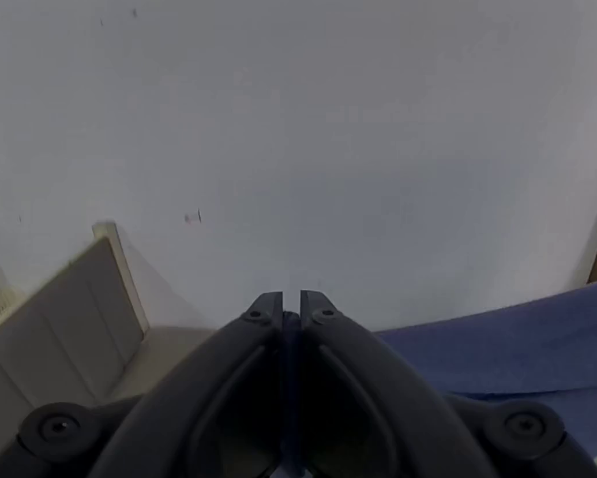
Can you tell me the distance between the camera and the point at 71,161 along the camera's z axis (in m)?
0.782

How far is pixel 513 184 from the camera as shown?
71.5cm

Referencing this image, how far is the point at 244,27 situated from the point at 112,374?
954mm

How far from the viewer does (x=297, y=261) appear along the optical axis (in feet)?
2.804

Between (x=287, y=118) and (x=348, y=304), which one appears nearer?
(x=287, y=118)

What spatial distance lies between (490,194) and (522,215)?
0.134 m

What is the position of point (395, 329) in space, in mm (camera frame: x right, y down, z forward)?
(282, 277, 938)

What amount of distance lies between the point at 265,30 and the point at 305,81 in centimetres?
14.3

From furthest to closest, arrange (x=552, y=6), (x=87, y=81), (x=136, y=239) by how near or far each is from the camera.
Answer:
1. (x=136, y=239)
2. (x=87, y=81)
3. (x=552, y=6)

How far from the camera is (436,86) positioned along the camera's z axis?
0.621 m

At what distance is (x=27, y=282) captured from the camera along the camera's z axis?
3.383 ft

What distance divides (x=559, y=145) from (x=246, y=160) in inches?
31.88

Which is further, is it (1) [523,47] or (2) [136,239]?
(2) [136,239]

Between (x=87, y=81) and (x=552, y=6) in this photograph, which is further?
(x=87, y=81)

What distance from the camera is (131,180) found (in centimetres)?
79.2

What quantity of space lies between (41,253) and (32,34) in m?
0.739

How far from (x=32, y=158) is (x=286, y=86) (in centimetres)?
83.5

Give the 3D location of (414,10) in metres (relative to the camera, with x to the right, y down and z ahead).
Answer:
(0.254, -0.466, 0.544)

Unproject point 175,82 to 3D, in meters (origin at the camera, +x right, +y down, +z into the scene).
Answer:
(-0.289, -0.353, 0.663)

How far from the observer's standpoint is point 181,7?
57.7 cm

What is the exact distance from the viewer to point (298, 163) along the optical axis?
28.75 inches

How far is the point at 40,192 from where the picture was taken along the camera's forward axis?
838mm

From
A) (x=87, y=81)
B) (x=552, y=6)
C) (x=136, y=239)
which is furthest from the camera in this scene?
(x=136, y=239)
